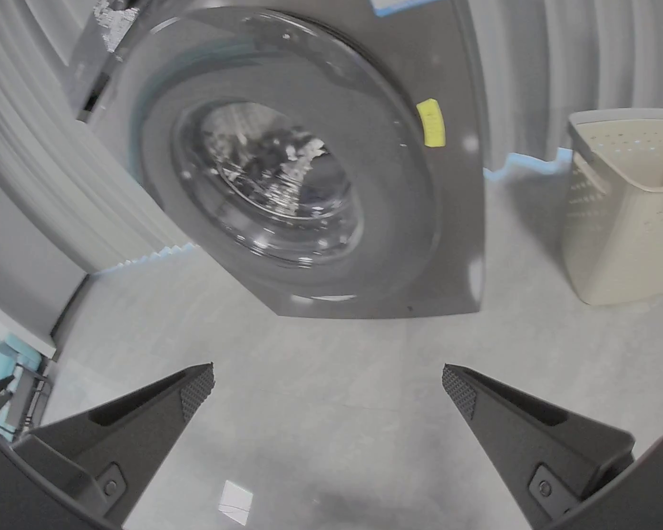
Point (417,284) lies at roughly 19.0 inches from the camera.
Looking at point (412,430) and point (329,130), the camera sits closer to point (329,130).
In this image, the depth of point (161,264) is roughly 63.3 inches.
